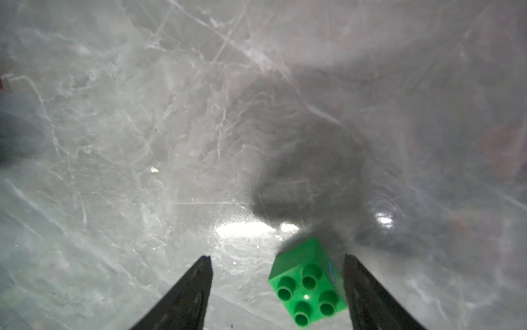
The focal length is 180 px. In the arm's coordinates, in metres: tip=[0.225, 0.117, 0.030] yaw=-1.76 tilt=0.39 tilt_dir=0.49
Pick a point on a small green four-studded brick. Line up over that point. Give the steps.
Small green four-studded brick: at (308, 282)
Going straight down, the gripper lands at: (282, 238)
Offset right in the picture ≈ 0.018 m
Offset up in the picture ≈ -0.008 m
Picture right, in the arm's axes = (cos(yaw), sin(yaw)) = (cos(-1.76), sin(-1.76)) = (-0.188, -0.982)
Picture up, in the arm's axes = (-sin(yaw), cos(yaw)) = (0.982, -0.188)
Move = offset right × picture right + offset up × picture up = 0.018 × (-0.188, -0.982) + (-0.008) × (0.982, -0.188) = (-0.011, -0.016) m
Goal = tip + move = (0.225, 0.117) + (-0.011, -0.016) = (0.214, 0.101) m
Length of the move = √((-0.011)² + (-0.016)²) = 0.019 m
Already lined up (within 0.02 m)? 0.019 < 0.02, so yes
